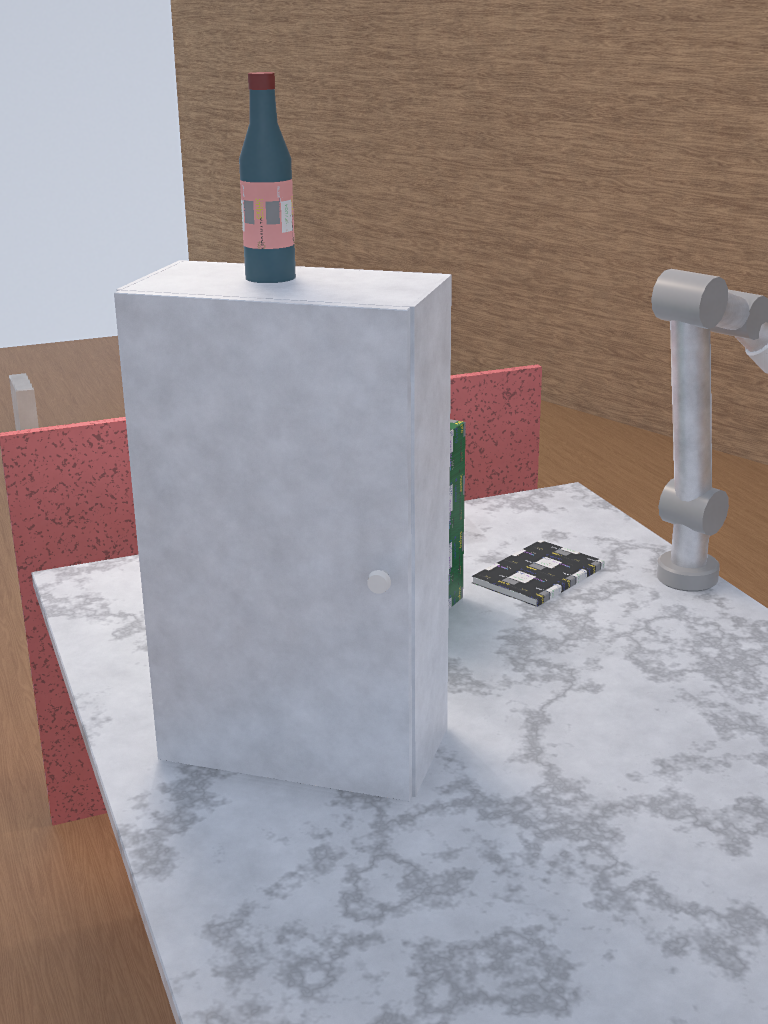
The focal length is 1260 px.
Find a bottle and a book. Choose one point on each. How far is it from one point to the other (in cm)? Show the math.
Bottle: pixel (266, 189), depth ≈ 143.8 cm
Book: pixel (538, 572), depth ≈ 218.1 cm
Offset in the image plane ≈ 61.8 cm
Depth offset = 218.1 - 143.8 = 74.3 cm
Total distance = √(offset in the image plane² + depth offset²) = √(61.8² + 74.3²) = 96.6 cm
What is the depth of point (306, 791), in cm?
162.0
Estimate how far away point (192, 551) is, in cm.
154.6
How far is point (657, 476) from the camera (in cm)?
448.8
